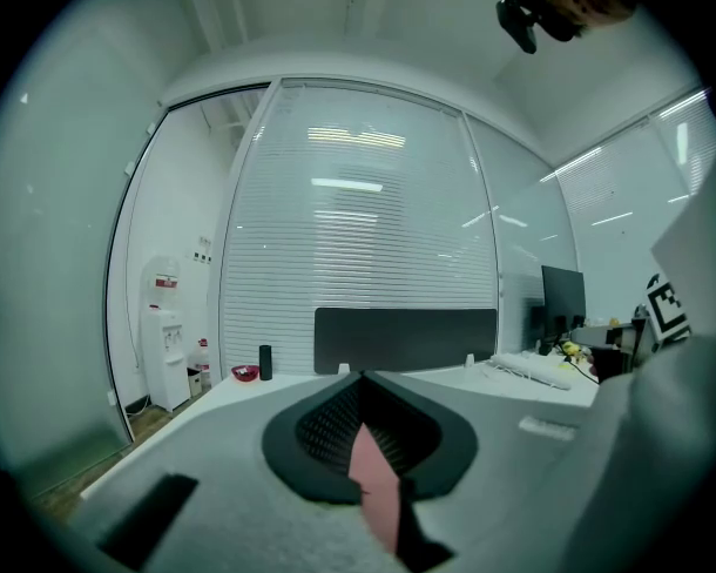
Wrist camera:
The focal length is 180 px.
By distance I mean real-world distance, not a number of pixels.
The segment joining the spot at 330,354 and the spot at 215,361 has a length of 451 mm.
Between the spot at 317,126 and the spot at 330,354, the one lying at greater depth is the spot at 317,126.
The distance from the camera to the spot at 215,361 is 534 mm.
